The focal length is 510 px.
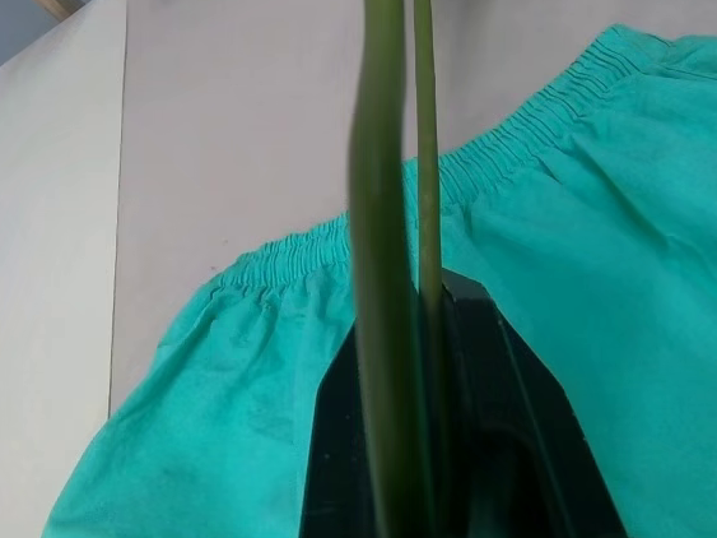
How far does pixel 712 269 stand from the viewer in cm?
15.1

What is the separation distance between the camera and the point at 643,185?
0.540 ft

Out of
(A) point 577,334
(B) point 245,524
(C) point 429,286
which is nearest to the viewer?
(C) point 429,286

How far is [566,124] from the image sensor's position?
0.19 meters

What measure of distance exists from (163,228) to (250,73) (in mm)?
125

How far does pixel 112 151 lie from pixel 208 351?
0.816 feet

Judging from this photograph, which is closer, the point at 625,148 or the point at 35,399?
the point at 625,148

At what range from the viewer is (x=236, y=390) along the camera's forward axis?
210mm

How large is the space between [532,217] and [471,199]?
28 mm

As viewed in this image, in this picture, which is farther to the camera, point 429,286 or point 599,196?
point 599,196

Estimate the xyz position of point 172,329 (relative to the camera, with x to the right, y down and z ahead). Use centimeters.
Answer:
(-8.3, 2.7, 22.7)

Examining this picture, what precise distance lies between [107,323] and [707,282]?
30.5 centimetres

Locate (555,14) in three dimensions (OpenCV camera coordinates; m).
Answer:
(0.098, -0.127, 0.246)

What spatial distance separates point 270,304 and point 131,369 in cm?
11.4

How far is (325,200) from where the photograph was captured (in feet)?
0.88

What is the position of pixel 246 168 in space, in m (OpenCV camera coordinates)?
(-0.069, -0.061, 0.308)

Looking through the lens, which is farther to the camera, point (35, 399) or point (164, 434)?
point (35, 399)

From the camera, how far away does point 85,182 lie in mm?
392

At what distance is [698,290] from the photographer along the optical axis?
0.495 ft

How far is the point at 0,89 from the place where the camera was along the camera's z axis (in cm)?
56.3

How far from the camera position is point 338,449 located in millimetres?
64

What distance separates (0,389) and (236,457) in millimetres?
227

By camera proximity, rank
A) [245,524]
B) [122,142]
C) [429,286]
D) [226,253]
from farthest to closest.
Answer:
[122,142] > [226,253] > [245,524] > [429,286]
